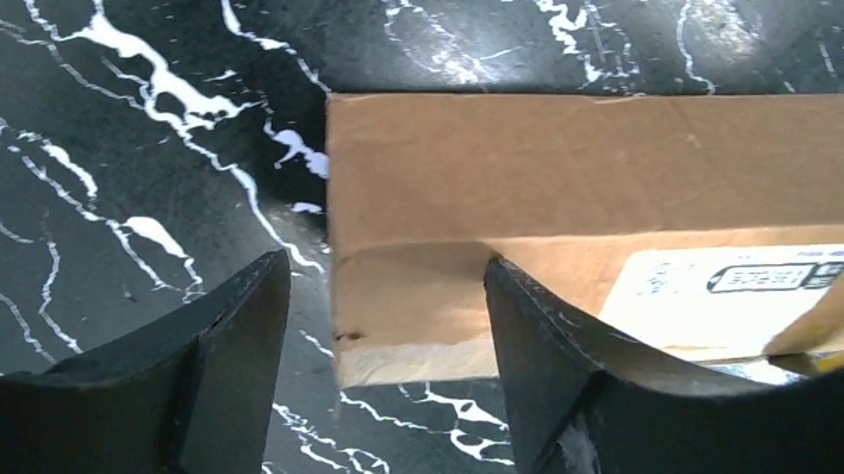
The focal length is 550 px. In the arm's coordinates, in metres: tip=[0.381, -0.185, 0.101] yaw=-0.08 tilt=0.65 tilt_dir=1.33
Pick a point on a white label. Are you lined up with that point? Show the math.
White label: at (714, 302)
Where the gripper would land if lowered vertically: (391, 267)
Error right in the image ~ 0.094 m
Error up in the image ~ -0.012 m
Image right, in the arm's axes = (cos(yaw), sin(yaw)) = (cos(-0.08), sin(-0.08)) = (0.997, -0.080)
Image up, in the arm's axes = (-sin(yaw), cos(yaw)) = (0.080, 0.997)
Move = error right * image right + error up * image up = 0.094 * (0.997, -0.080) + (-0.012) * (0.080, 0.997) = (0.093, -0.019) m
Target = tip + move = (0.381, -0.185) + (0.093, -0.019) = (0.474, -0.204) m
Distance to move = sqrt(0.093**2 + (-0.019)**2) = 0.095 m
Lined up (within 0.02 m)? 0.095 >= 0.02, so no
